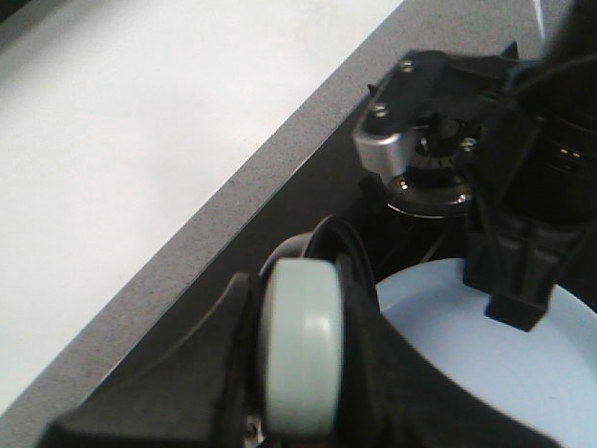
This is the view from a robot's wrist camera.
Could you estimate how far point (78, 250) is from the camera? Report lengths in millimeters. Return JSON. Answer: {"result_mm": 550}
Could you estimate how far point (210, 155) is from the camera? Report lengths in millimeters. Return JSON. Answer: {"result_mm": 617}
Could you estimate how far point (360, 202) is from the camera? Report lengths in millimeters. Return JSON. Answer: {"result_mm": 511}
Could you estimate how far point (525, 309) is from the camera? Report lengths in millimeters. Return JSON. Answer: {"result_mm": 229}
Could you estimate how far point (373, 351) is from the camera? Report lengths in millimeters. Return JSON. Answer: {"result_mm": 84}
Could you estimate how far point (399, 210) is from the camera? Report lengths in millimeters. Return JSON. Answer: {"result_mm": 465}
